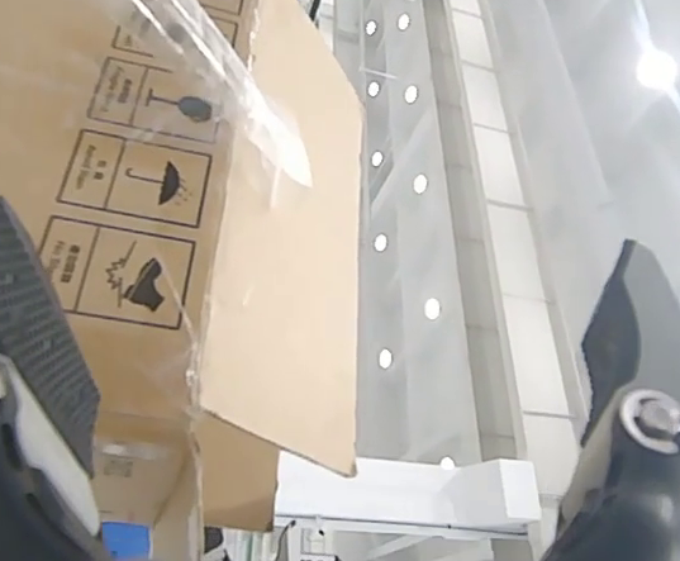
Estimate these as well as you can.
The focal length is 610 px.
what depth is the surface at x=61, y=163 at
8.1 inches
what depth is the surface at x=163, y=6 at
9.2 inches
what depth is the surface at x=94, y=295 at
7.7 inches
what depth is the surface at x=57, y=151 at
8.2 inches
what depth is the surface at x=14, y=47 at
8.5 inches
